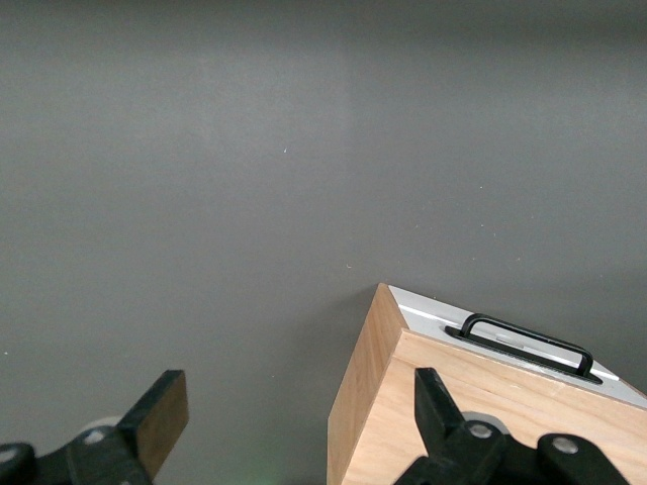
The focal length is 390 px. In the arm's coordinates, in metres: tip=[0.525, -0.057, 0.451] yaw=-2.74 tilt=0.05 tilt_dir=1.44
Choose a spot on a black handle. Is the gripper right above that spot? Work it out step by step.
Black handle: at (463, 333)
Going straight down, the gripper lands at: (327, 248)
Error right in the image ≈ 0.166 m
Error up in the image ≈ -0.086 m
Image right, in the arm's axes = (cos(yaw), sin(yaw)) = (cos(-2.74), sin(-2.74)) = (-0.920, -0.391)
Image up, in the arm's axes = (-sin(yaw), cos(yaw)) = (0.391, -0.920)
Move = error right · image right + error up · image up = 0.166 · (-0.920, -0.391) + (-0.086) · (0.391, -0.920) = (-0.186, 0.014) m
New position = tip + move = (0.525, -0.057) + (-0.186, 0.014) = (0.339, -0.043) m
Length of the move = √((-0.186)² + 0.014²) = 0.187 m
Lined up (within 0.02 m)? 0.187 ≥ 0.02, so no
